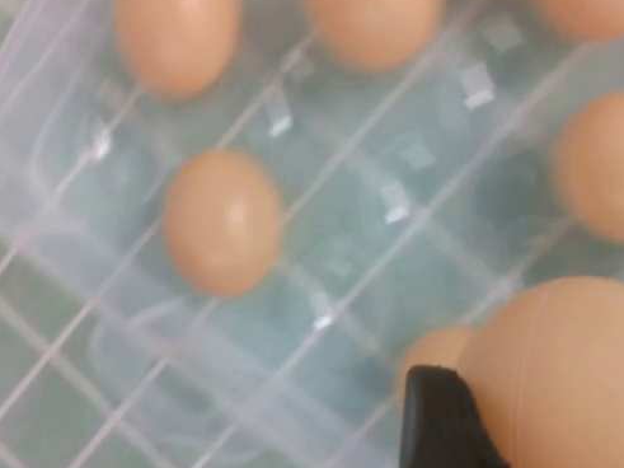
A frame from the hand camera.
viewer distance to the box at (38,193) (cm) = 32.6
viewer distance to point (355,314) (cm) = 30.1
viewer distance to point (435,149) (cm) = 29.1
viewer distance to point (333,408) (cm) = 30.5
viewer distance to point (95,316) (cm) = 32.4
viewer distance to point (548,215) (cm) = 28.5
